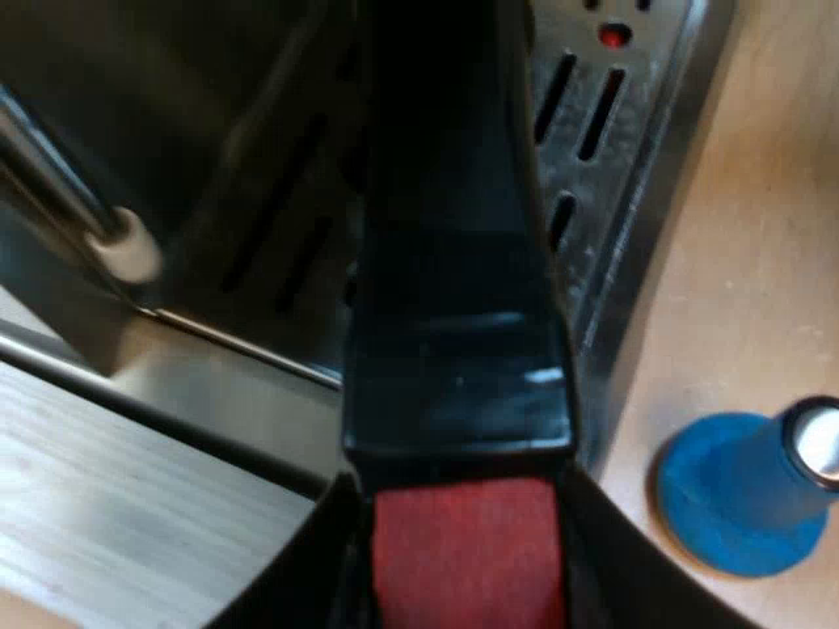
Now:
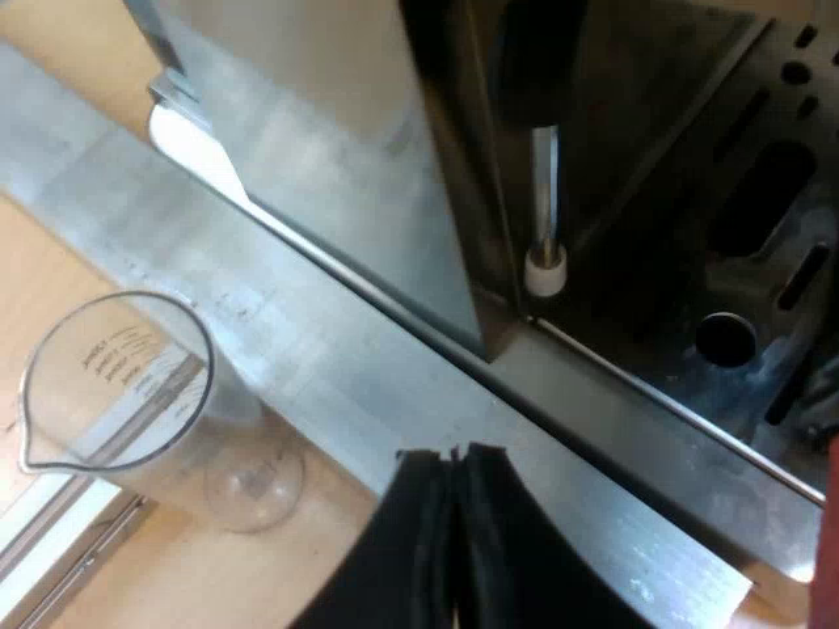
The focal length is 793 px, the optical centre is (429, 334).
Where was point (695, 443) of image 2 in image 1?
hidden
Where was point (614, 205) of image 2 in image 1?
[232, 157]
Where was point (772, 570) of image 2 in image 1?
hidden
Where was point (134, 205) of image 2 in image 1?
out of view
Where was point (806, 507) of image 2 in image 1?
hidden
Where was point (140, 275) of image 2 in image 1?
out of view
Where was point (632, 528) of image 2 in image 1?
hidden
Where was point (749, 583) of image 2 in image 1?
hidden
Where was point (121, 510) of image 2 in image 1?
out of view
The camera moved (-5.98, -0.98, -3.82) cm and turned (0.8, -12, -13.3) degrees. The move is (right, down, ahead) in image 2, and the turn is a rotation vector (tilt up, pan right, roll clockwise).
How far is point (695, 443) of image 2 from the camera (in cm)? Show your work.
Same point in image 1: hidden, so can't triangulate
Depth by eye: about 24.6 cm
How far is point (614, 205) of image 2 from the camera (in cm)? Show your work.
Same point in image 1: (232, 157)
Lens distortion: small
With the camera's turn undone = (232, 157) rotated by (-0.8, 12, 13.3) degrees = (444, 152)
Disparity in x = 444 - 614 = -170 px
Pixels from centre = 444 - 429 = 15 px
Depth = (focal length * move right - pixels from centre * move ahead) / disparity = (793 * (-5.98) - 15 * (-3.82)) / (-170) = (-4742.14 - (-57.3)) / (-170) = -4684.84 / (-170) = 27.6 cm
